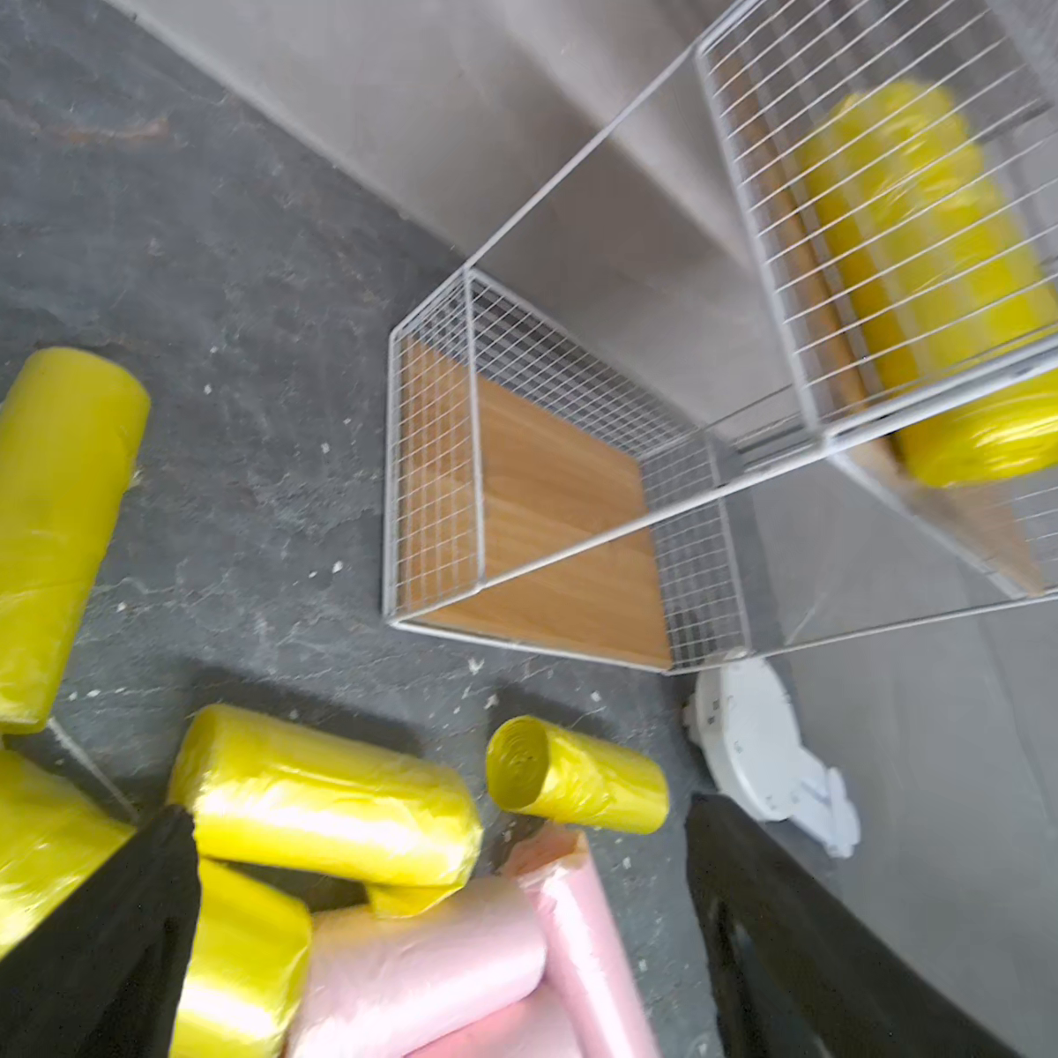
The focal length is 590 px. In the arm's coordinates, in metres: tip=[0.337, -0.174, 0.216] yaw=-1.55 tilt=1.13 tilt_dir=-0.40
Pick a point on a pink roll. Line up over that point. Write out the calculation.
Pink roll: at (404, 979)
Spot straight below the gripper: (113, 849)
Offset right in the image ≈ 0.108 m
Offset up in the image ≈ -0.043 m
Image right, in the arm's axes = (cos(yaw), sin(yaw)) = (cos(-1.55), sin(-1.55)) = (0.021, -1.000)
Image up, in the arm's axes = (-sin(yaw), cos(yaw)) = (1.000, 0.021)
Move = offset right × image right + offset up × image up = 0.108 × (0.021, -1.000) + (-0.043) × (1.000, 0.021) = (-0.041, -0.109) m
Target = tip + move = (0.337, -0.174) + (-0.041, -0.109) = (0.296, -0.283) m
Distance to move = √((-0.041)² + (-0.109)²) = 0.116 m
Lined up before the move (within 0.02 m)? 0.116 ≥ 0.02, so no
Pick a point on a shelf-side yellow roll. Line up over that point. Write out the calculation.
Shelf-side yellow roll: at (950, 292)
Spot straight below the gripper: (113, 849)
Offset right in the image ≈ 0.130 m
Offset up in the image ≈ 0.136 m
Image right, in the arm's axes = (cos(yaw), sin(yaw)) = (cos(-1.55), sin(-1.55)) = (0.021, -1.000)
Image up, in the arm's axes = (-sin(yaw), cos(yaw)) = (1.000, 0.021)
Move = offset right × image right + offset up × image up = 0.130 × (0.021, -1.000) + 0.136 × (1.000, 0.021) = (0.139, -0.127) m
Target = tip + move = (0.337, -0.174) + (0.139, -0.127) = (0.476, -0.301) m
Distance to move = √(0.139² + (-0.127)²) = 0.188 m
Lined up before the move (within 0.02 m)? 0.188 ≥ 0.02, so no
